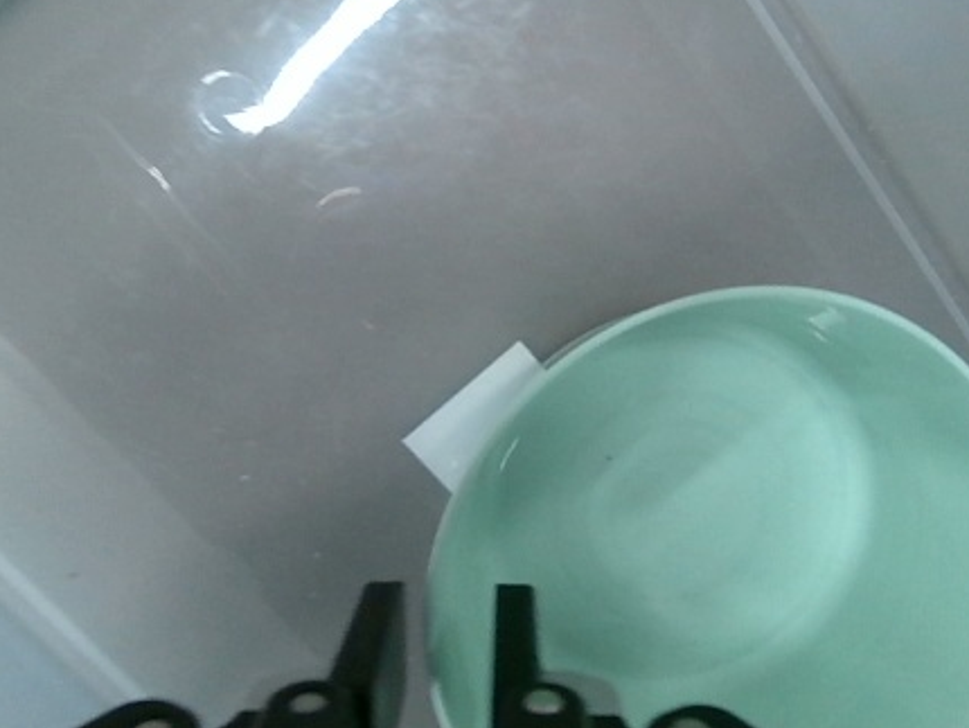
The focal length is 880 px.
Prompt: Alignment to the bowl at (758, 496), two components please: lateral and vertical. Measure in millimeters.
Response: Right by 71 mm; up by 13 mm.

Prompt: Would the bowl at (758, 496) remain out ahead of the end effector after it moves 30 mm forward?
Response: Yes.

